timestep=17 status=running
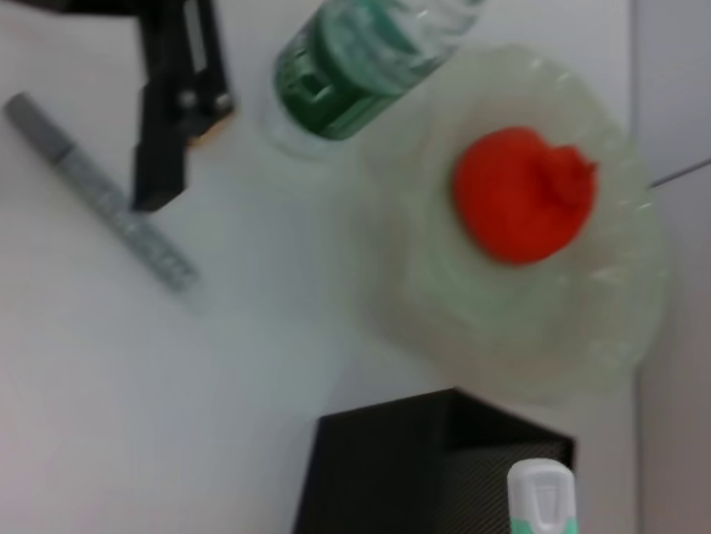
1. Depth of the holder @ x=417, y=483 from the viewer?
Around 28.7cm.
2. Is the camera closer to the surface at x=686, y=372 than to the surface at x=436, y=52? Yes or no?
No.
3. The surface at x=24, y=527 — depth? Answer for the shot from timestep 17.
Around 29.8cm.
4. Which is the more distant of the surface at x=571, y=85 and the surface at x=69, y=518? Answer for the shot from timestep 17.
The surface at x=571, y=85.
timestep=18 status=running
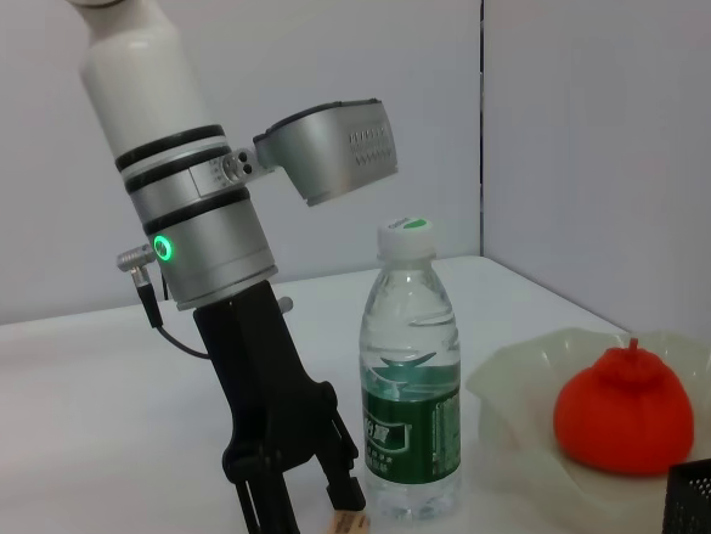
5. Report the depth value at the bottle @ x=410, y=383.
Around 41.2cm.
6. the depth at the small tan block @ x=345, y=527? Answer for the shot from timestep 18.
Around 42.1cm.
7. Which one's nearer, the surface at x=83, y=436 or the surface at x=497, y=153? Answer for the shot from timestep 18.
The surface at x=83, y=436.
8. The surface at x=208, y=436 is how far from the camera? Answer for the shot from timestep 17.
Around 34.7cm.
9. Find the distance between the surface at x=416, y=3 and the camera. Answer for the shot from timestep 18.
Around 84.1cm.
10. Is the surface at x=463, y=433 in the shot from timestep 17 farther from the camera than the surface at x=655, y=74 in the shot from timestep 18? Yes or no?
No.
